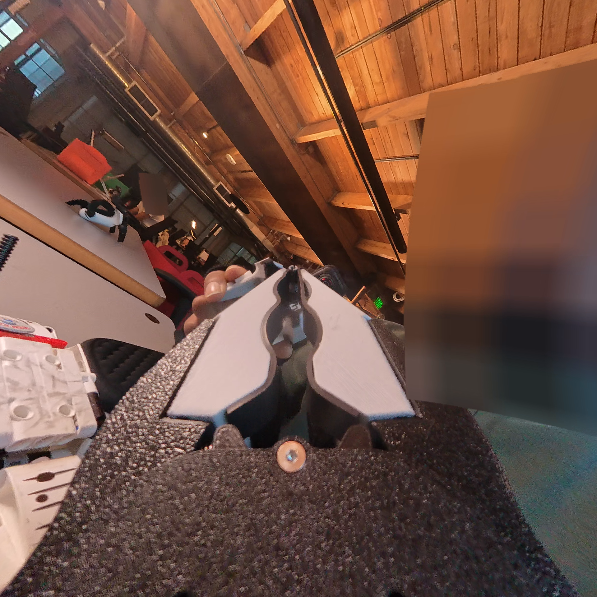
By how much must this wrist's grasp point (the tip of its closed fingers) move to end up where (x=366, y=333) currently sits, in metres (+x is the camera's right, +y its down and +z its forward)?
(0.025, 0.027, -0.062)

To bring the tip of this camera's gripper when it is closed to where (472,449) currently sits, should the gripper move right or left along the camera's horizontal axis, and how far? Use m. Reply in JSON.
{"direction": "right", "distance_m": 0.040}

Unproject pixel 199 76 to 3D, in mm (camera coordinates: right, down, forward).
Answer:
(-1287, -2869, 3244)

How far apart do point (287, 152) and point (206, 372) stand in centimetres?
460.6

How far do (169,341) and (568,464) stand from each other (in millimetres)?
573

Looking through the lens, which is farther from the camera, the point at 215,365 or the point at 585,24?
the point at 585,24

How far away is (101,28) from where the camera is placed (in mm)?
4347

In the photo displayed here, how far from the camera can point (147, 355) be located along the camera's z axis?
13.92 inches

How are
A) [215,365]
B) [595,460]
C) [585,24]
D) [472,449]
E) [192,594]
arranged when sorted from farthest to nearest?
1. [585,24]
2. [595,460]
3. [215,365]
4. [472,449]
5. [192,594]

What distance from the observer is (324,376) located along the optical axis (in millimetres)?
74

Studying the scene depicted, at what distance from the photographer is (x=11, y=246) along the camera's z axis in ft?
0.553

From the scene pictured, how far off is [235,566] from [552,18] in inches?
115.26

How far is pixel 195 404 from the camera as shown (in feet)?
0.218

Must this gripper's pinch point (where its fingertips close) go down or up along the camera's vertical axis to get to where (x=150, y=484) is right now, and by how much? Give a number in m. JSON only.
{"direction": "down", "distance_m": 0.050}

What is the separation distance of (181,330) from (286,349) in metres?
0.440

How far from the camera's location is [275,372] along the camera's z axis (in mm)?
79

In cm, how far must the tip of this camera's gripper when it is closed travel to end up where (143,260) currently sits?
91.0

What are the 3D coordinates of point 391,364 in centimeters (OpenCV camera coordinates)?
(2.9, 2.1, 7.9)

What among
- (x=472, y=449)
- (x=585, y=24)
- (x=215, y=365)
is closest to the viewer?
(x=472, y=449)

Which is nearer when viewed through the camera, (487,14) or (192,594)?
(192,594)

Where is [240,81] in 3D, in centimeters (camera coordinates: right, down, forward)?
(-78.3, -291.2, 336.2)

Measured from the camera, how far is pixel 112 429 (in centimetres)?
6.0

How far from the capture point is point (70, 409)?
0.118 m

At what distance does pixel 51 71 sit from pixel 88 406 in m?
7.098

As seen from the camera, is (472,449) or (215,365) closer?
(472,449)

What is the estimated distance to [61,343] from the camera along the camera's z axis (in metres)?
0.155

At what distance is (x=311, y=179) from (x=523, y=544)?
191.52 inches
